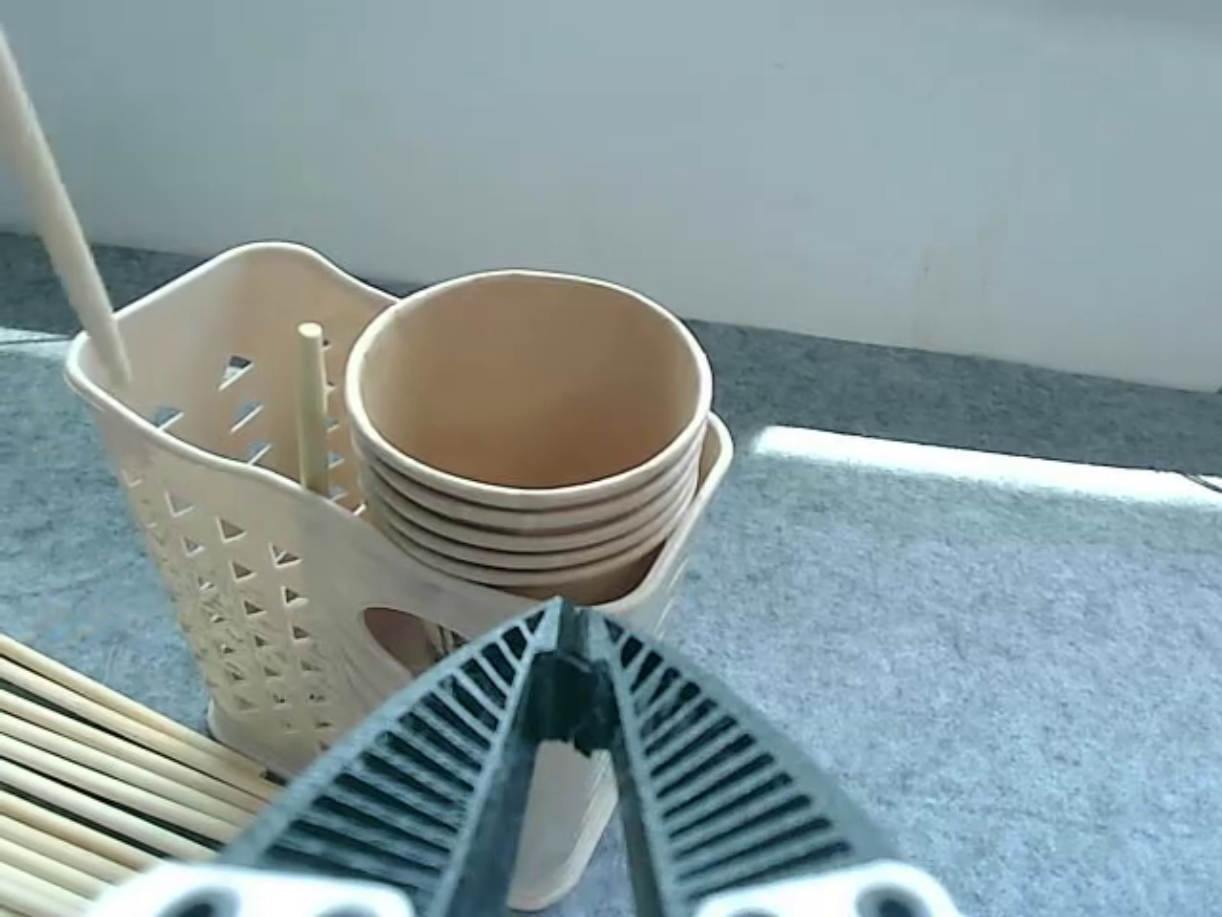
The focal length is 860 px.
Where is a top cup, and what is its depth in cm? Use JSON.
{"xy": [516, 390], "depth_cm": 21.5}
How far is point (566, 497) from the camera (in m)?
0.15
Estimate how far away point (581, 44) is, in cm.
43.1
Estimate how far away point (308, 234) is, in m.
0.50
